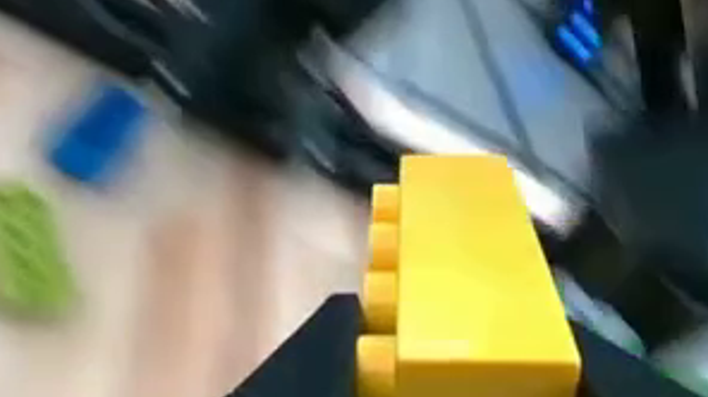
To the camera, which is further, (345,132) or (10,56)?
(345,132)

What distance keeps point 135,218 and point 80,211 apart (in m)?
0.03

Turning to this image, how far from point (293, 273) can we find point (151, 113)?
4.89 inches

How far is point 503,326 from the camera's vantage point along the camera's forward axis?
0.09 m

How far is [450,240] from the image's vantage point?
10.7cm

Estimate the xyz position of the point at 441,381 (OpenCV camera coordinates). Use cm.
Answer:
(0.9, 1.9, 8.2)

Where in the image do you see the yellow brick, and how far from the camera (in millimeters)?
(462,352), 83 millimeters

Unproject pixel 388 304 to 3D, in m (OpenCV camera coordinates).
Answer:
(0.004, 0.013, 0.096)

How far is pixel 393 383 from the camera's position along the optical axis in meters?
0.08

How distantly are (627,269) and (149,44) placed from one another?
0.33 meters

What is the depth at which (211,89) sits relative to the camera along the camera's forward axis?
19.91 inches

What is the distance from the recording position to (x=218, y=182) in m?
0.48

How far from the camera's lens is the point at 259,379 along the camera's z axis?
80mm

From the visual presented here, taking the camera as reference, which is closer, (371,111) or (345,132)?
(345,132)

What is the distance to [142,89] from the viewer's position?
49.3cm

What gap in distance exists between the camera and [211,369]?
14.60 inches

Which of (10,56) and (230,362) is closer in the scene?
(230,362)

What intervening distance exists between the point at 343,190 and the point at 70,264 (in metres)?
0.23
